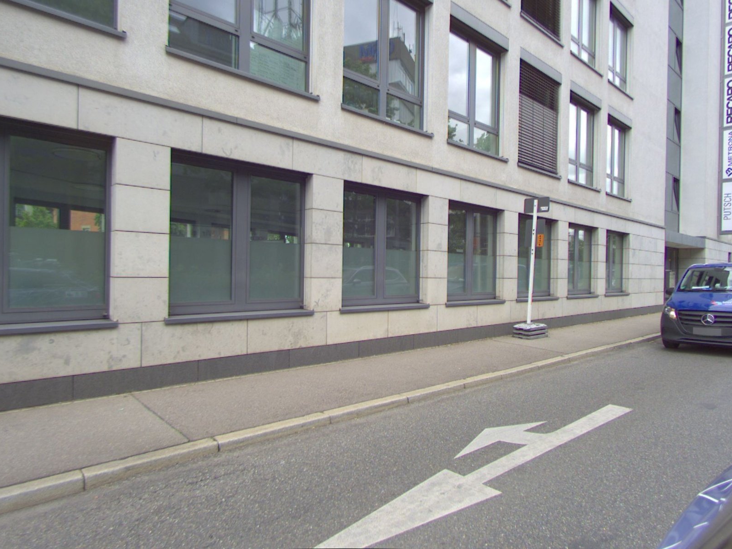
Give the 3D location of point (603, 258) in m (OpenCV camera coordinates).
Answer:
(7.22, -0.47, 14.14)

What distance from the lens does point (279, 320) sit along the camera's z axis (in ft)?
21.0

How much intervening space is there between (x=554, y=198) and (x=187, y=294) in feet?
32.1

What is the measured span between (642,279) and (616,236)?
2.22m

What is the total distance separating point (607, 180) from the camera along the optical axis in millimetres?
14331

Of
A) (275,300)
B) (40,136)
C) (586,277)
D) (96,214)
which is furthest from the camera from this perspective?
(586,277)

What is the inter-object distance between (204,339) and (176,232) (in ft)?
4.38

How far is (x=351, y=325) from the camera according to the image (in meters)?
7.28

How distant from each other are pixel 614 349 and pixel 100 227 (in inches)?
373

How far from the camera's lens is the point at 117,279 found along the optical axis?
494 cm

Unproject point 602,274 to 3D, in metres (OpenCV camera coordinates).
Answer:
(7.22, 0.00, 14.18)

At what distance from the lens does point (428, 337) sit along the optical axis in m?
8.60

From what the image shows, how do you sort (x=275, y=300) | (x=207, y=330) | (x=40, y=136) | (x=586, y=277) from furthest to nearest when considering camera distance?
(x=586, y=277)
(x=275, y=300)
(x=207, y=330)
(x=40, y=136)

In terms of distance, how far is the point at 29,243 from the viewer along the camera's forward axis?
4580 millimetres

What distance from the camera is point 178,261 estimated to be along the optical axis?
18.4ft

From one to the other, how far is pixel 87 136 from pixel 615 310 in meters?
15.2

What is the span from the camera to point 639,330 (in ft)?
39.2

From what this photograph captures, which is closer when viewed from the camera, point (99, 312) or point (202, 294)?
point (99, 312)

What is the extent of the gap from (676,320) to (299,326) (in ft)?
26.9

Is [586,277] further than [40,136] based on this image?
Yes

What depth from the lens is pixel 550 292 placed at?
12.3m

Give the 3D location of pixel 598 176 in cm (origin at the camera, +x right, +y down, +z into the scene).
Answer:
(710, -289, 1418)

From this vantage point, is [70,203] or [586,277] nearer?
[70,203]
